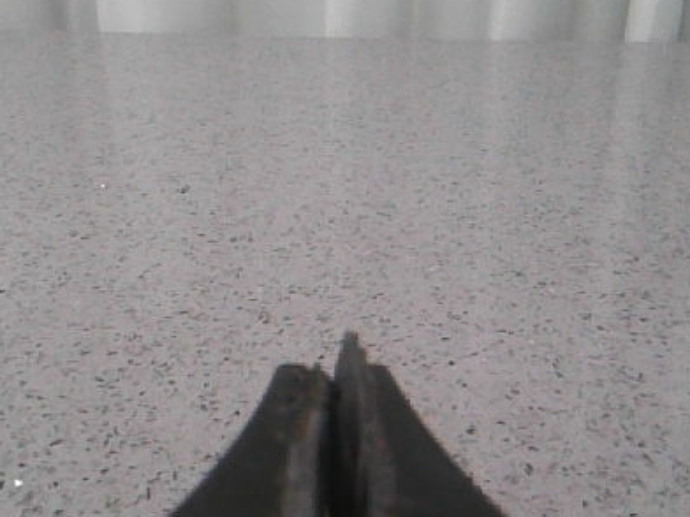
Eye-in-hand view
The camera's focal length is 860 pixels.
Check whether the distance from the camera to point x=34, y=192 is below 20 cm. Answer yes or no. No.
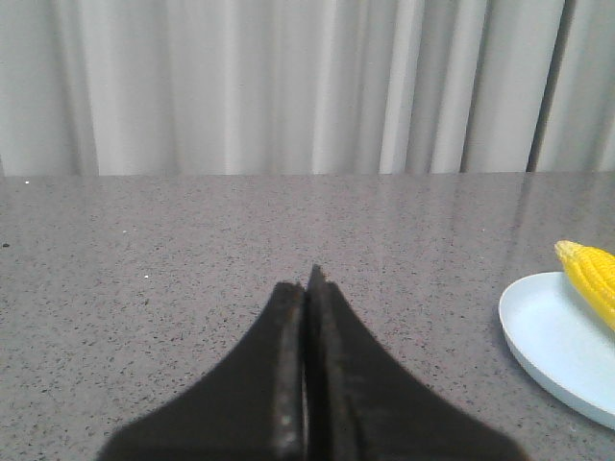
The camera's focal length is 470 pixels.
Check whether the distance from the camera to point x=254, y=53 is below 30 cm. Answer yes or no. No.
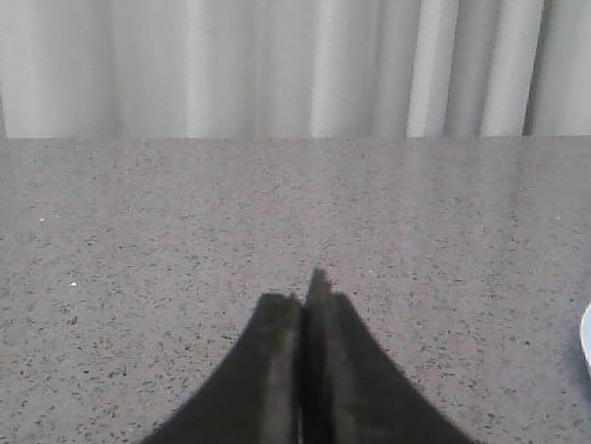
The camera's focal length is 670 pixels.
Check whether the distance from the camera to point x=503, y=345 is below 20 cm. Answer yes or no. No.
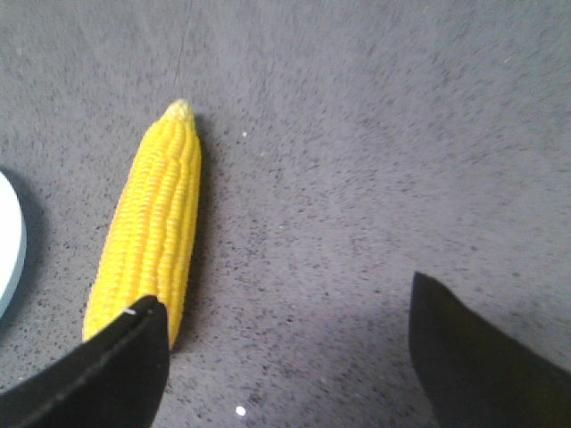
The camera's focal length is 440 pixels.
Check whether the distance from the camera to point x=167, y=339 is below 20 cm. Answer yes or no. Yes.
